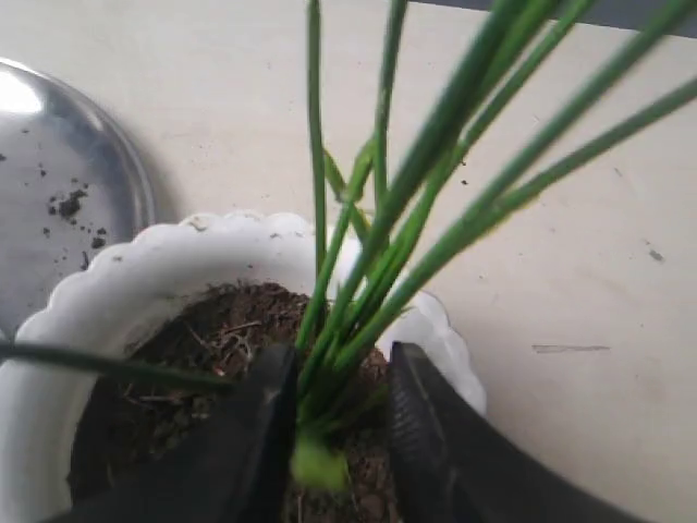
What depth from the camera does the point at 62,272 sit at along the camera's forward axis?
9.33 inches

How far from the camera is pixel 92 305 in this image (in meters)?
0.146

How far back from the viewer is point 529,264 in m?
0.295

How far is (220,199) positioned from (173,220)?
0.086 feet

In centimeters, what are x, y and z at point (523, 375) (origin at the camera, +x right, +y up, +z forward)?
(8.3, -6.5, 25.3)

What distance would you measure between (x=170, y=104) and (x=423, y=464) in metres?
0.280

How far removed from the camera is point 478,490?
65mm

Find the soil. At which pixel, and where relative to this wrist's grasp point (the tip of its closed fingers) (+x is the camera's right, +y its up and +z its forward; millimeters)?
[194,342], offset (-46, -1, 45)

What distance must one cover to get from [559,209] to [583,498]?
0.283 m

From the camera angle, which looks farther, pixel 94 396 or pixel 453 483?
pixel 94 396

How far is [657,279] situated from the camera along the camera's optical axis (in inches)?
12.07

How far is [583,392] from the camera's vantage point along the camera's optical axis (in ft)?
0.834

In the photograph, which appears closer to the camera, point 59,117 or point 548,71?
point 59,117

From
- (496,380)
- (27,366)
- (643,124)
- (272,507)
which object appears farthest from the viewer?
(643,124)

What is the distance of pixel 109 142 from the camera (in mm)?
280

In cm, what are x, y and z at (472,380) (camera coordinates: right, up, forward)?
(3.4, -3.9, 14.7)

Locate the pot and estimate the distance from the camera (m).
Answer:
(132, 274), 0.152 m

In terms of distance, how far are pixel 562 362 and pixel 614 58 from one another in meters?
0.293

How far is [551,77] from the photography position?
0.410 metres
